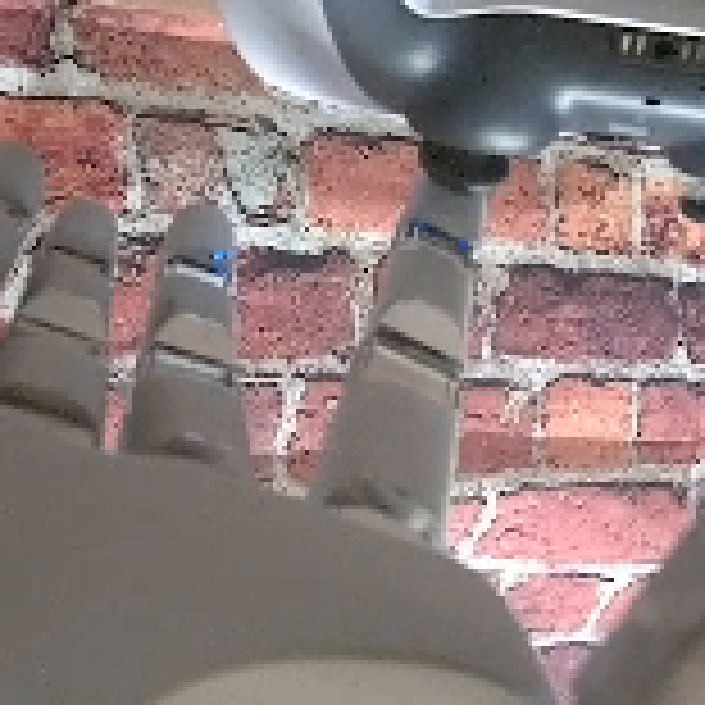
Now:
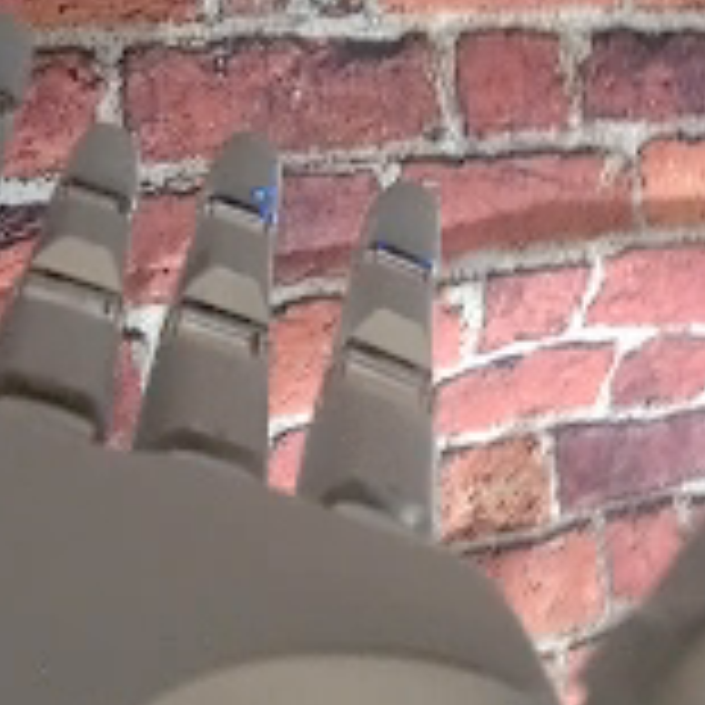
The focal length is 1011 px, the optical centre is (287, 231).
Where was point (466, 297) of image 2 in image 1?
hidden
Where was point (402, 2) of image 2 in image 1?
[329, 217]
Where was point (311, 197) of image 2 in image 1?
hidden
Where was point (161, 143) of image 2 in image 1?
hidden
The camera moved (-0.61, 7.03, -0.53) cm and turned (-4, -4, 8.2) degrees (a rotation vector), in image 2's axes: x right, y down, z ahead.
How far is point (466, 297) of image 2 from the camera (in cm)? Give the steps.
In image 1: hidden, so can't triangulate
Estimated depth ≈ 60.4 cm
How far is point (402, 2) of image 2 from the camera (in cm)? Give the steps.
In image 1: (329, 217)
Lens distortion: small, but non-square pixels can throw off triangulation
Estimated depth ≈ 60.0 cm
